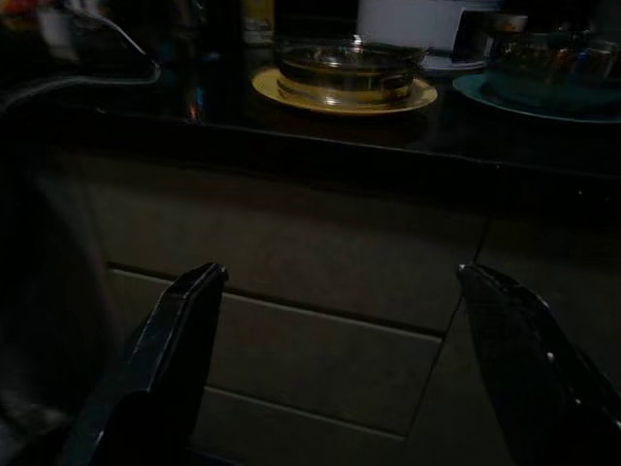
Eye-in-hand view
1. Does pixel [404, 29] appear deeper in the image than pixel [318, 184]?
Yep.
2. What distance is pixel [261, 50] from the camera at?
About 0.704 m from the camera.
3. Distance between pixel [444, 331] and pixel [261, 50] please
Straight line: 0.559 m.
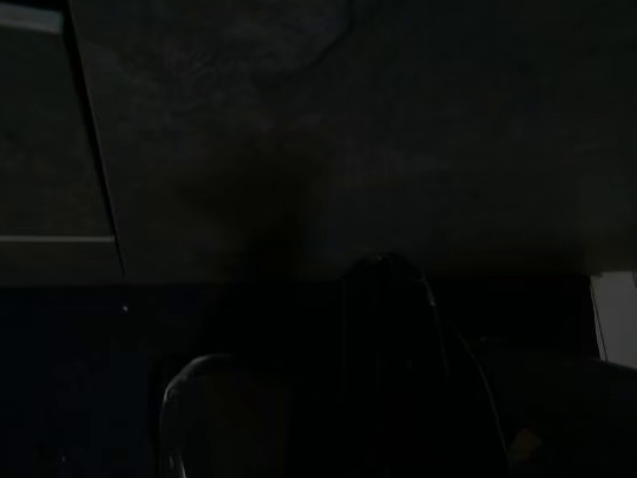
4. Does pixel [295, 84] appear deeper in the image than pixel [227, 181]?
Nope.
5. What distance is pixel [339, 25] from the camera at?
About 0.159 m from the camera.
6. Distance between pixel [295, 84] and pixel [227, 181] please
Straight line: 0.111 m.
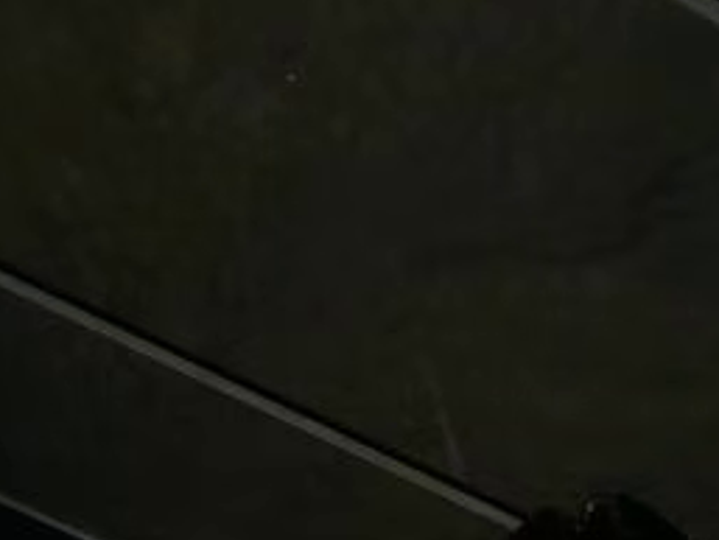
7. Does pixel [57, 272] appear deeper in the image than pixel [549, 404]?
Yep.
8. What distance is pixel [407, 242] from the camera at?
About 0.335 m from the camera.
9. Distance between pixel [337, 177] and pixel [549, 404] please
Straight line: 0.109 m.
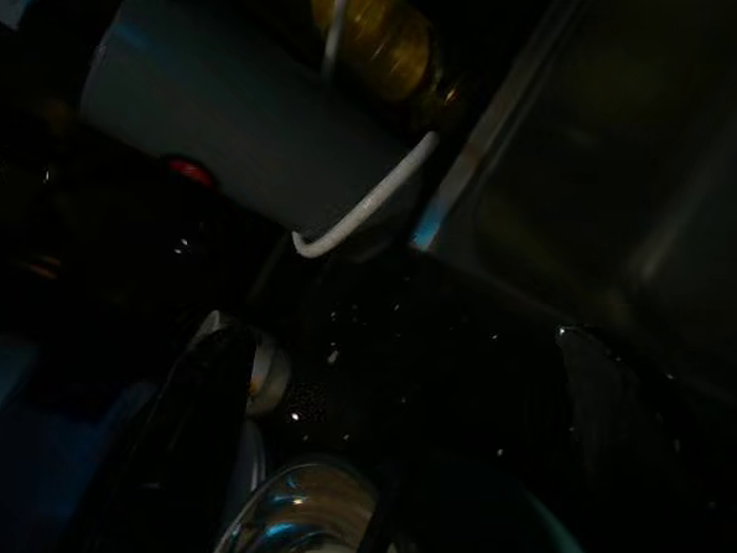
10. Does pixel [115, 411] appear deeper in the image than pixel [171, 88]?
Yep.
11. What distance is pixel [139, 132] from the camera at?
About 0.333 m from the camera.
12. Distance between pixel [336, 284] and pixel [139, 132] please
Straight line: 0.198 m.
